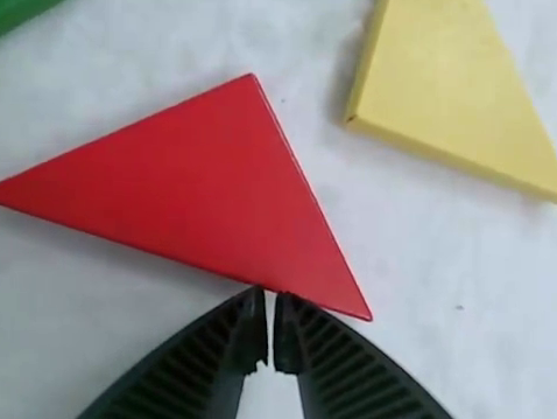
Operator: Can you tell me which is farther away, pixel (47, 175) or pixel (381, 216)? Reply in plain English.
Robot: Between pixel (47, 175) and pixel (381, 216), the more distant from the lens is pixel (381, 216).
Operator: Checking: how far is pixel (483, 230) from my camera right now? Reply in plain English.
Robot: Pixel (483, 230) has a depth from the camera of 152 mm.
Operator: What's the distance from my viewpoint to pixel (240, 123)? Reply in plain English.
Robot: Pixel (240, 123) appears at a camera distance of 129 mm.
Operator: Give me the direct distance from pixel (304, 166) to pixel (483, 230). Reply in plain English.
Robot: Taking depth into account, pixel (304, 166) and pixel (483, 230) are 56 mm apart.
Operator: I want to know how far pixel (268, 32) is from the camera. Reply in plain English.
Robot: From where the picture was taken, pixel (268, 32) is about 142 mm away.
